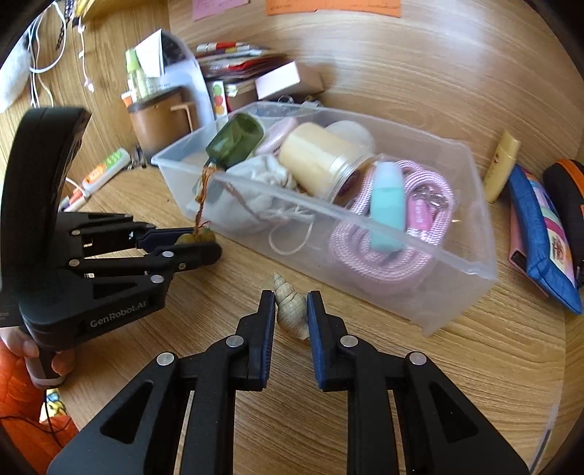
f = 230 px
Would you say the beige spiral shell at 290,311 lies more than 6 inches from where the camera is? No.
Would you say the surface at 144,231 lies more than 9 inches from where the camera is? No.
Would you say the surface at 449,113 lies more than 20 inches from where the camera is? No.
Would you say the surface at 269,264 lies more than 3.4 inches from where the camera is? Yes.
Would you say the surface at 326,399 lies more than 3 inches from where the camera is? Yes.
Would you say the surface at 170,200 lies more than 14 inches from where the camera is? No.
